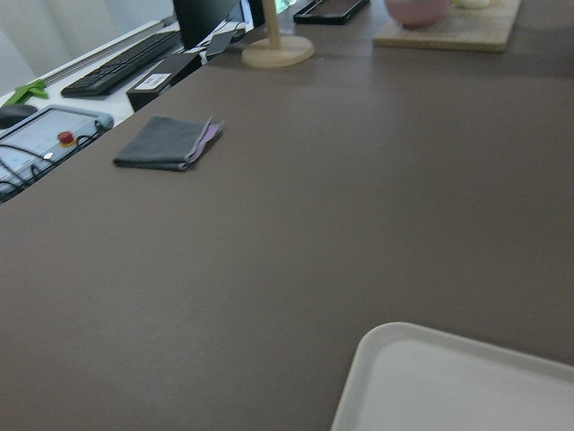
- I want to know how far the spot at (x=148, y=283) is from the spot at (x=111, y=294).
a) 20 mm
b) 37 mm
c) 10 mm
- b)
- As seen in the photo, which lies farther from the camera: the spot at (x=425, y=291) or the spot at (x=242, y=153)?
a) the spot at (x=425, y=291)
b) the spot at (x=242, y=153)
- b)
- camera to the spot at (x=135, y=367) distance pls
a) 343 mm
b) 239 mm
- a)
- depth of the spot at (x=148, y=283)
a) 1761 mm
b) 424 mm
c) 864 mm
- b)
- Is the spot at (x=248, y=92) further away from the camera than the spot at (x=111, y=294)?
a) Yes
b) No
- a)
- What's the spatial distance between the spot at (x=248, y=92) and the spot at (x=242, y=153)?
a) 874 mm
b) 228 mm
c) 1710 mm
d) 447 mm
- b)
